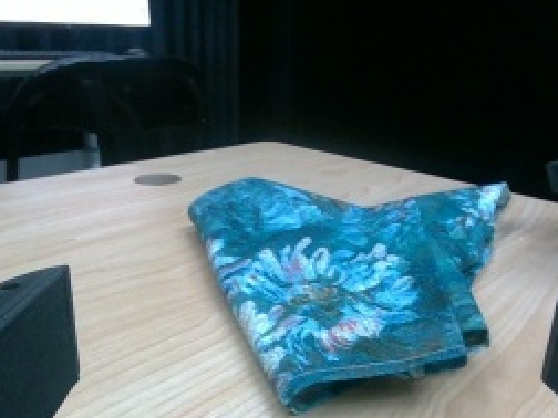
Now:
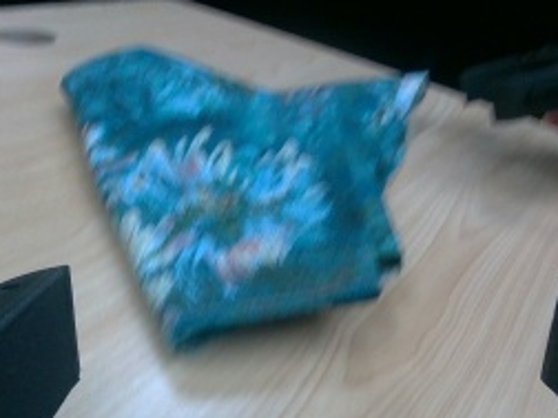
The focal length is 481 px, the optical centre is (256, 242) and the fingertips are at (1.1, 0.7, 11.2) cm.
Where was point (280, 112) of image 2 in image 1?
[370, 220]
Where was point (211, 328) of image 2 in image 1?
[318, 385]
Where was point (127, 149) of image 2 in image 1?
[243, 255]
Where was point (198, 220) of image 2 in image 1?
[304, 305]
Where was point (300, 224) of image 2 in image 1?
[392, 306]
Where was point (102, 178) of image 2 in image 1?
[223, 278]
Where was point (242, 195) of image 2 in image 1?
[341, 286]
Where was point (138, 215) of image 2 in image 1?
[253, 303]
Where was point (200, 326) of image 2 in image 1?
[308, 383]
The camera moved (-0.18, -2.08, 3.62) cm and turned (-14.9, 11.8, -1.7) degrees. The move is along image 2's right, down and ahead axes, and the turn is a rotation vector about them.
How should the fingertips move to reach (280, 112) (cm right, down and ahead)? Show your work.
Same point in image 1: (370, 220)
Lens distortion: small
With the camera's turn undone = (370, 220) rotated by (14.9, -11.8, 1.7) degrees = (274, 94)
Disparity in y = 94 - 112 = -18 px
Pixels from centre = 94 - 242 = -148 px
Depth = (focal length · move down - pixels from centre · move ahead) / disparity = (481 · (-2.08) - (-148) · 3.62) / (-18) = (-1000.48 - (-535.76)) / (-18) = -464.72 / (-18) = 25.8 cm
Right of the camera = (x - centre x) · depth / focal length = (280 - 256) · 25.8 / 481 = 1.3 cm
Down from the camera = (y - centre y) · depth / focal length = (112 - 242) · 25.8 / 481 = -7.0 cm
Offset = (right, down, depth) - fingertips = (1.3, -7.0, 25.8) - (1.1, 0.7, 11.2) = (0.2, -7.7, 14.6) cm
Would closing now pinch that exact spot? no
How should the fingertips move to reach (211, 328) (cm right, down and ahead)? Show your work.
Same point in image 1: (318, 385)
Lens distortion: small
With the camera's turn undone = (318, 385) rotated by (14.9, -11.8, 1.7) degrees = (215, 255)
Disparity in y = 255 - 328 = -73 px
Pixels from centre = 255 - 242 = 13 px
Depth = (focal length · move down - pixels from centre · move ahead) / disparity = (481 · (-2.08) - 13 · 3.62) / (-73) = (-1000.48 - 47.06) / (-73) = -1047.54 / (-73) = 14.3 cm
Right of the camera = (x - centre x) · depth / focal length = (211 - 256) · 14.3 / 481 = -1.3 cm
Down from the camera = (y - centre y) · depth / focal length = (328 - 242) · 14.3 / 481 = 2.6 cm
Offset = (right, down, depth) - fingertips = (-1.3, 2.6, 14.3) - (1.1, 0.7, 11.2) = (-2.4, 1.9, 3.1) cm
Would closing now pinch that exact spot? no
